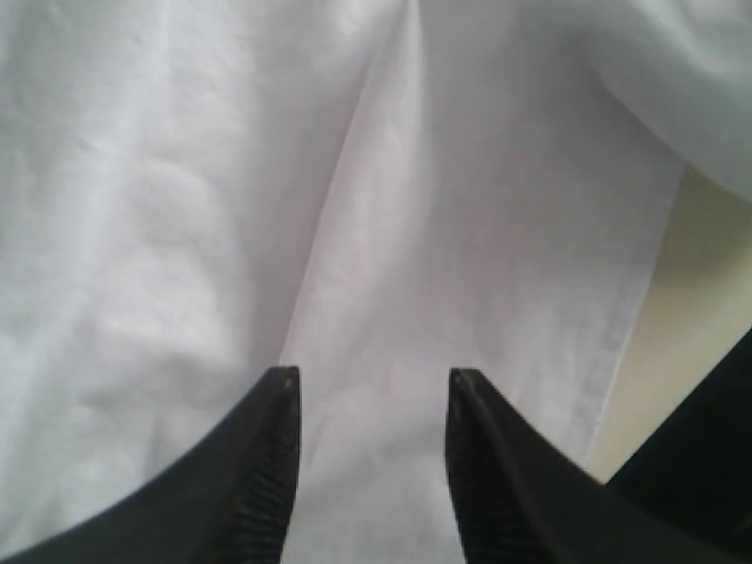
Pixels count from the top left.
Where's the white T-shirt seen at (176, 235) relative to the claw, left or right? left
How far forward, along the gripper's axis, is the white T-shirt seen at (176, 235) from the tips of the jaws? roughly 3.4 in
